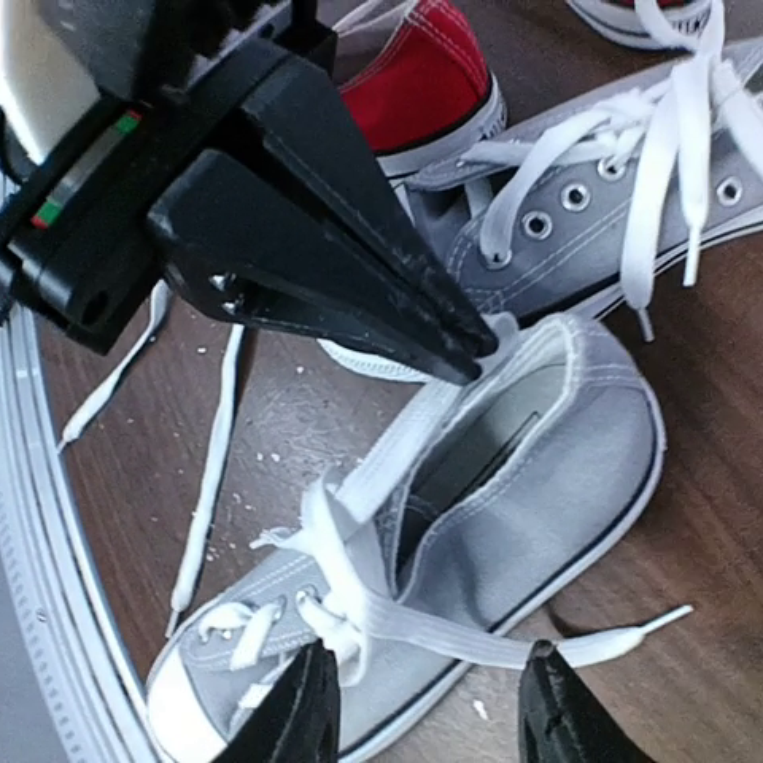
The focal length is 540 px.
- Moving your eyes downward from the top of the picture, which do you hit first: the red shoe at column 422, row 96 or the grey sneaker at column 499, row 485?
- the red shoe
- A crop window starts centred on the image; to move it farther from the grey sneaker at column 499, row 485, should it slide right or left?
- left
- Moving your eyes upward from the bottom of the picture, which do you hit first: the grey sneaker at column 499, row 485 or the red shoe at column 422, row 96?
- the grey sneaker
